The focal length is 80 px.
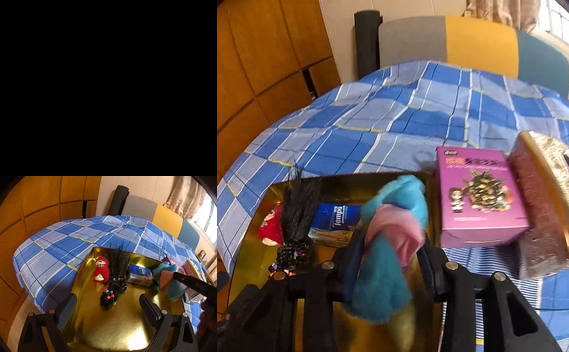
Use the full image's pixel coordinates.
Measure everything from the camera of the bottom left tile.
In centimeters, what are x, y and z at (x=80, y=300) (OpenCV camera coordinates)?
(-6.4, 7.1, 18.2)

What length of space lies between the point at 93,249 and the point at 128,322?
8.79 inches

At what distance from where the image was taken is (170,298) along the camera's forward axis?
0.153 m

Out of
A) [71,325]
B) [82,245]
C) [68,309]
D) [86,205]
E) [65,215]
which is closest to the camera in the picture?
[68,309]

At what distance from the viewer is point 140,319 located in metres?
0.165

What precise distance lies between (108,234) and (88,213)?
0.887m

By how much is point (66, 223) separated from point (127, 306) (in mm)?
666

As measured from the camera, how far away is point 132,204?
0.727m

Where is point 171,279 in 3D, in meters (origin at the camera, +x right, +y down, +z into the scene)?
(0.149, 0.022, 0.154)

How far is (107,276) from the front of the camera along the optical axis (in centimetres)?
20.6

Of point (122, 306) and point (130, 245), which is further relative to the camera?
point (130, 245)

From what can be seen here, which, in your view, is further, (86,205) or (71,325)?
(86,205)

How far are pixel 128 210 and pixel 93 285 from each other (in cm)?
99.1

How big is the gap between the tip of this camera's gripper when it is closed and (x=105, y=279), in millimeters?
78

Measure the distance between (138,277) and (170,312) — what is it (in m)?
0.157

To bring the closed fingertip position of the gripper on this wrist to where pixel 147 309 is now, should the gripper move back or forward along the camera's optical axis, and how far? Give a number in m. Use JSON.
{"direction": "back", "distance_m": 0.048}

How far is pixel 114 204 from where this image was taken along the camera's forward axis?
85.3 cm

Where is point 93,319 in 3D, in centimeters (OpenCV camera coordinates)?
(-3.1, 10.6, 15.7)

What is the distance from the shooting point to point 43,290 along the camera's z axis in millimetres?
175

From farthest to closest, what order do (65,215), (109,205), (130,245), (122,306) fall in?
(109,205), (65,215), (130,245), (122,306)

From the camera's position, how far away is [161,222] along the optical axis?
69.9 cm

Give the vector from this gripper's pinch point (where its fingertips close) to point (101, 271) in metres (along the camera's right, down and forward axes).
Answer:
(-0.015, -0.032, 0.062)

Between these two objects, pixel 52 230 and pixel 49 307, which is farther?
pixel 52 230

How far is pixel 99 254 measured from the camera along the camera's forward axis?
10.33 inches

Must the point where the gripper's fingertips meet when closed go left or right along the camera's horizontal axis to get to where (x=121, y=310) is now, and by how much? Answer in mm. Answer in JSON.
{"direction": "right", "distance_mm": 32}

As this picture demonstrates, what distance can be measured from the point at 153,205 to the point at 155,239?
0.554m

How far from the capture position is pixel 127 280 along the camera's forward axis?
0.743 ft
